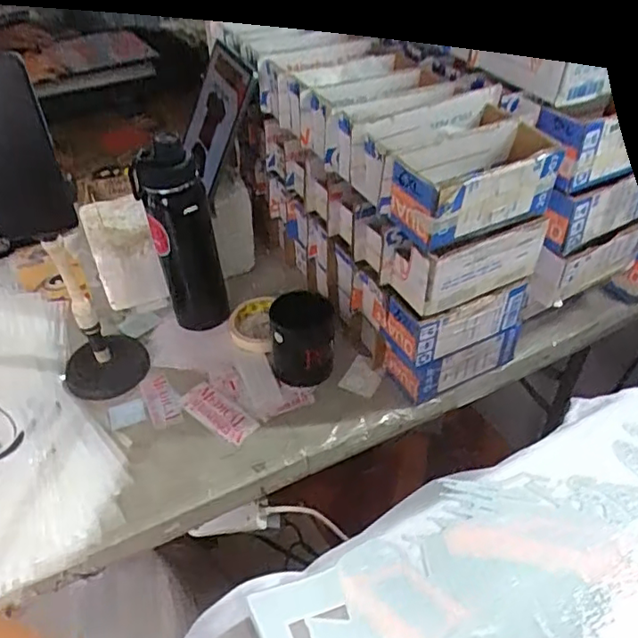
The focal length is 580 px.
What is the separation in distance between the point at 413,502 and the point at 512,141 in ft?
1.223

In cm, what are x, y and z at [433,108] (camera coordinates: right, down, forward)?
(11.8, -21.7, 59.4)

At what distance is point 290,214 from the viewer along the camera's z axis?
827mm

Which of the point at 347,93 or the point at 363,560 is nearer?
the point at 363,560

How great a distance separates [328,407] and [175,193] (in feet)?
1.058

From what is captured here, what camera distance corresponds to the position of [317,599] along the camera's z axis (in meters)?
0.410

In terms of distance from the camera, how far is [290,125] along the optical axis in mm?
713

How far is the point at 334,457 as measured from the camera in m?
0.698

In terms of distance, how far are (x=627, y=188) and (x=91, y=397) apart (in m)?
0.713

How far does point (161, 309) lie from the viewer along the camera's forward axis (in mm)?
899

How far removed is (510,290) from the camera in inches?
25.28

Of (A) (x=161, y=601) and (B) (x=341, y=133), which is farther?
(A) (x=161, y=601)

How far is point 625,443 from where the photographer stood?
1.681 feet

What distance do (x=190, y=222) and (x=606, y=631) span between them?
614mm

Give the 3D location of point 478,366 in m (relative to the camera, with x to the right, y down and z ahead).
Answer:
(0.203, 0.060, 0.732)

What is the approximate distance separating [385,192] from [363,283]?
0.146m

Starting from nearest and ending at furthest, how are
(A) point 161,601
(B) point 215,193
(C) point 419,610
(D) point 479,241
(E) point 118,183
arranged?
(C) point 419,610 < (D) point 479,241 < (B) point 215,193 < (A) point 161,601 < (E) point 118,183

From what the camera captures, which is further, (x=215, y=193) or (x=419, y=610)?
(x=215, y=193)

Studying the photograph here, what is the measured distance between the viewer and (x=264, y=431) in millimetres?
701

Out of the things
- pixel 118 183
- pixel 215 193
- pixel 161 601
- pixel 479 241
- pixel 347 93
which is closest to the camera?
pixel 479 241

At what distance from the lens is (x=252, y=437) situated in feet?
2.279

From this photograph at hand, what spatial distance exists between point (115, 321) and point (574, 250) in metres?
0.641

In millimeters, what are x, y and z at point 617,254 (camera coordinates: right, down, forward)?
(377, -82, 730)
